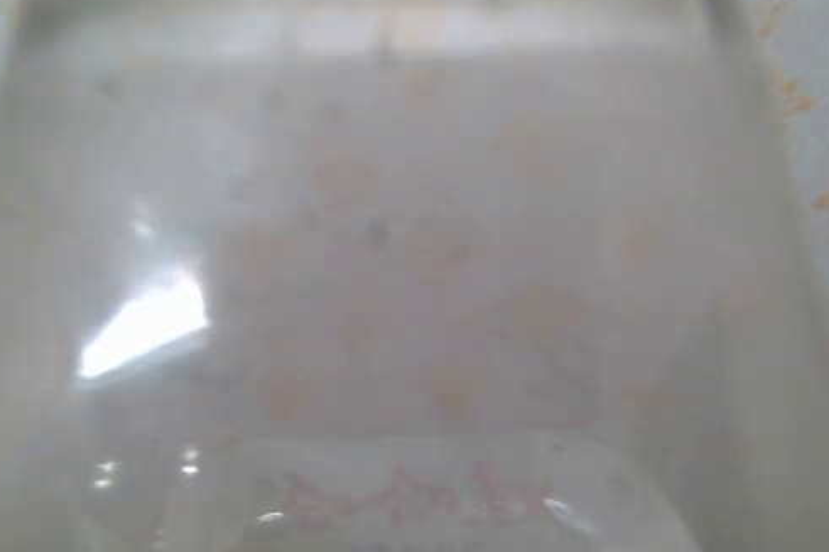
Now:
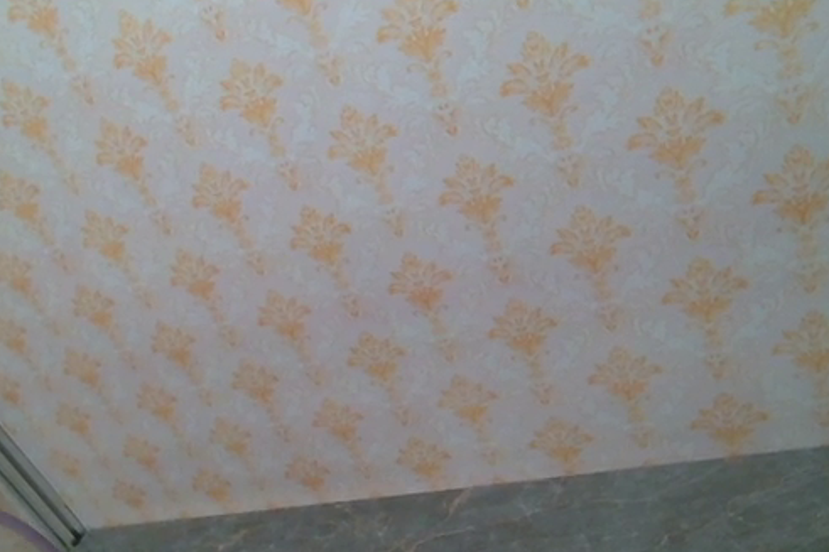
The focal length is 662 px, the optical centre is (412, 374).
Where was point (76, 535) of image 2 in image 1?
out of view
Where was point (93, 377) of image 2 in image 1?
out of view
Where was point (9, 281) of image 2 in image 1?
out of view
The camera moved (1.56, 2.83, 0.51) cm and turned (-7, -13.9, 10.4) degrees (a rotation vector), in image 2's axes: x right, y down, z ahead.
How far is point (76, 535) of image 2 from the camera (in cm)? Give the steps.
In image 1: out of view, so can't triangulate
Estimated depth ≈ 92.3 cm
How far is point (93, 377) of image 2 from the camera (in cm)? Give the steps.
In image 1: out of view, so can't triangulate
Estimated depth ≈ 74.6 cm
